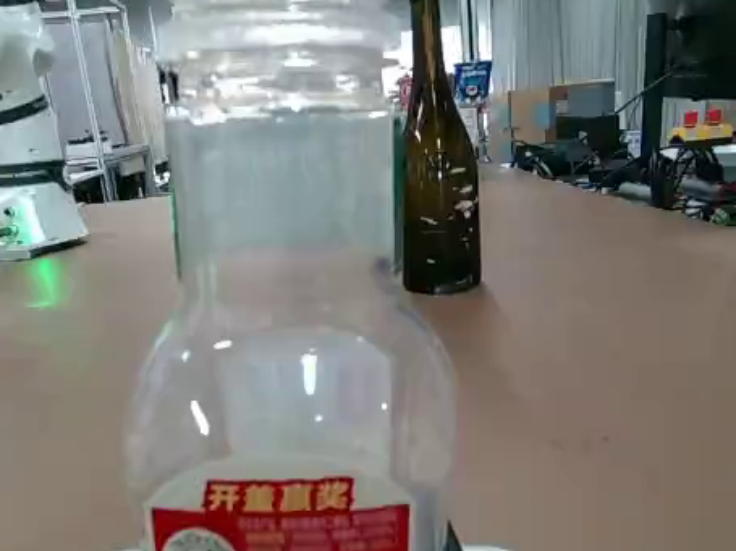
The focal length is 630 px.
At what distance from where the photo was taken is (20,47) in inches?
37.76

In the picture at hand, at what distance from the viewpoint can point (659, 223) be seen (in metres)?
0.869

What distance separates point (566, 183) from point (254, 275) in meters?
1.275

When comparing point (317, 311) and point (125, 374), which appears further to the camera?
point (125, 374)

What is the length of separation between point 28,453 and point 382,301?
0.374 metres

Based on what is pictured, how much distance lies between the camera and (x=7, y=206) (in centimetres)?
100.4

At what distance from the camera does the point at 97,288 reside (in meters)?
0.795

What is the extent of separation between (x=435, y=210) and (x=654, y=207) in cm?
51.2

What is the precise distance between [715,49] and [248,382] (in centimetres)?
142.5

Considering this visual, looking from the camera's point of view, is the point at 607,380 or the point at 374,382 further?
the point at 607,380

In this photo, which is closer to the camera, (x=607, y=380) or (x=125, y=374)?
(x=607, y=380)

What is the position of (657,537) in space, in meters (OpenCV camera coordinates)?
(0.127, 0.115, 0.274)

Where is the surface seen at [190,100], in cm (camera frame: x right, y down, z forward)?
(-2.9, -2.9, 10.3)

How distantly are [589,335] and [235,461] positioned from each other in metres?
0.456

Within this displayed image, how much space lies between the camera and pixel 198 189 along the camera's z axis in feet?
0.343

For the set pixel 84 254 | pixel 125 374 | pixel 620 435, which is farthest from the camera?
pixel 84 254

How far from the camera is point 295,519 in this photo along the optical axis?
0.095 meters

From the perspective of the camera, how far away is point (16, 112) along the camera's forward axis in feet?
3.264

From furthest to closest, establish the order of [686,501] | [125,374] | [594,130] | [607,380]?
1. [594,130]
2. [125,374]
3. [607,380]
4. [686,501]

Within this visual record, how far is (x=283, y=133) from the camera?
0.101m

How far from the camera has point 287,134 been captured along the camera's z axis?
10.2 centimetres

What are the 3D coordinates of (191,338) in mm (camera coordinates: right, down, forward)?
(-30, 11, 104)

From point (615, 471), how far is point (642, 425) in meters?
0.054
